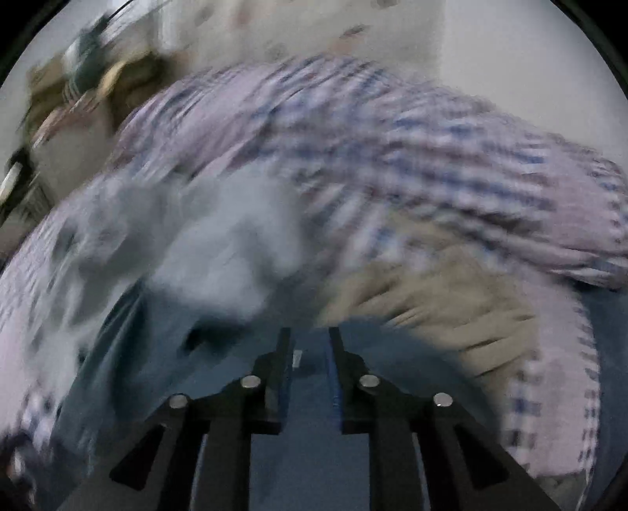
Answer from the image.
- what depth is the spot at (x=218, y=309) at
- 0.26 meters
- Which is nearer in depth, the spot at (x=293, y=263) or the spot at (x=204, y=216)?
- the spot at (x=293, y=263)
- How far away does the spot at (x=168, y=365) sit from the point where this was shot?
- 0.22 meters
